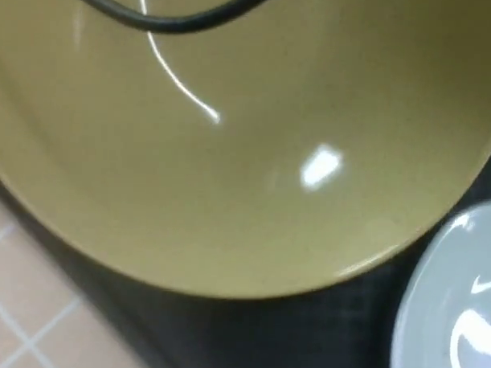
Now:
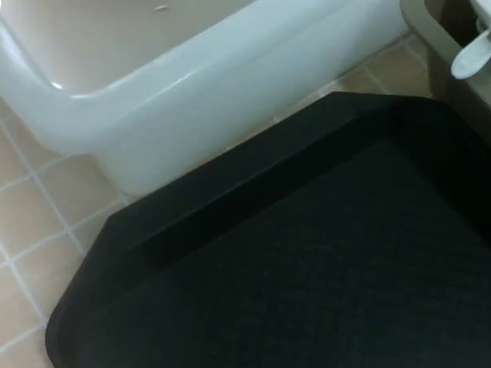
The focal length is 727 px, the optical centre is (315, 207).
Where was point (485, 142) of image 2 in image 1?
out of view
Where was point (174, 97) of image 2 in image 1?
out of view
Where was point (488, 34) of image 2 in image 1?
out of view
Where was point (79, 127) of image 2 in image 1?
out of view
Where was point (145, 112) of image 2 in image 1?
out of view
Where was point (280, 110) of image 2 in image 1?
out of view
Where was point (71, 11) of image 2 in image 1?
out of view
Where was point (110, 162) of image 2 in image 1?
out of view
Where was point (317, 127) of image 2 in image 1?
out of view
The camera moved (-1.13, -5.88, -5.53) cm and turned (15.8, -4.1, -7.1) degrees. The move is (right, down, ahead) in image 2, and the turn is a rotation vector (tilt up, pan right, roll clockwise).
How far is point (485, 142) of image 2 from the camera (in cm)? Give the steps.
Same point in image 1: out of view, so can't triangulate
Estimated depth ≈ 48.9 cm
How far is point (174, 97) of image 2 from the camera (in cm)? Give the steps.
Same point in image 1: out of view, so can't triangulate
Estimated depth ≈ 35.3 cm
